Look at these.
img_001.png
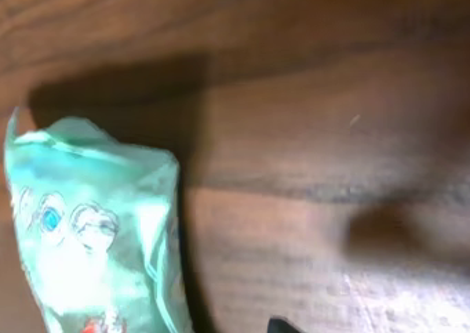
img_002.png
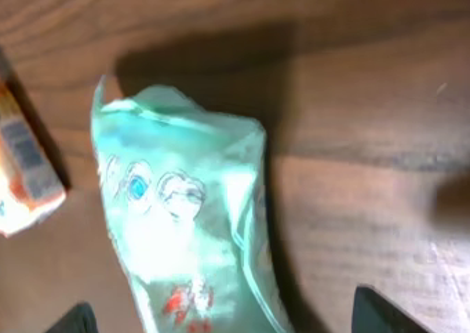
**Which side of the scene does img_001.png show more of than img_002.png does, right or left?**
right

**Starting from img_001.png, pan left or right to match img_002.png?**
left

